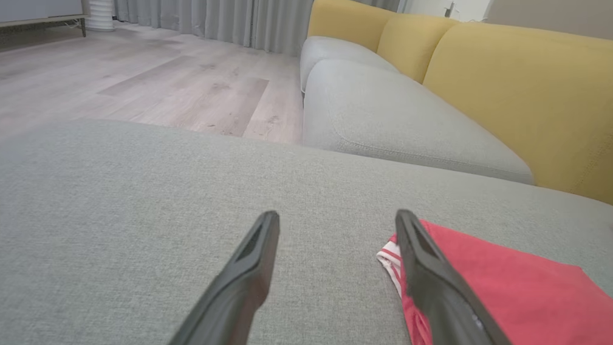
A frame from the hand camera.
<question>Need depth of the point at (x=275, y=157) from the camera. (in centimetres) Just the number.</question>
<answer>41.2</answer>
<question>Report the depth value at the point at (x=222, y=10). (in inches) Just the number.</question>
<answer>134.9</answer>
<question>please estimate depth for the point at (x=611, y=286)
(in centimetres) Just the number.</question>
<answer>26.9</answer>
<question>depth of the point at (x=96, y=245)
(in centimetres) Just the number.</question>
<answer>23.2</answer>
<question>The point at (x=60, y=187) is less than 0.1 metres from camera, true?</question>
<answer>no</answer>
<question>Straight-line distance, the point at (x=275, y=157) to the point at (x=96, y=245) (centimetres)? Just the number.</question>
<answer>22.8</answer>
